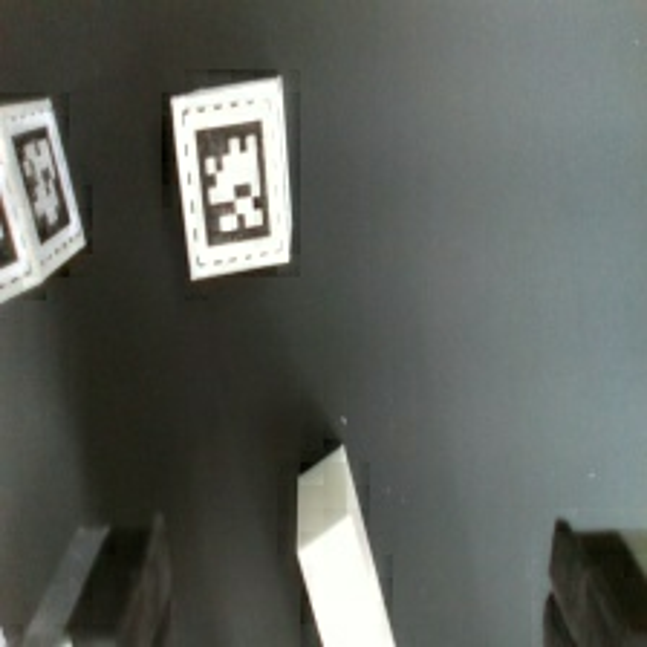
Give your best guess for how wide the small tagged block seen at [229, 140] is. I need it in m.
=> 0.032
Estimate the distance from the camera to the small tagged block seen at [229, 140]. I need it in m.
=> 0.135
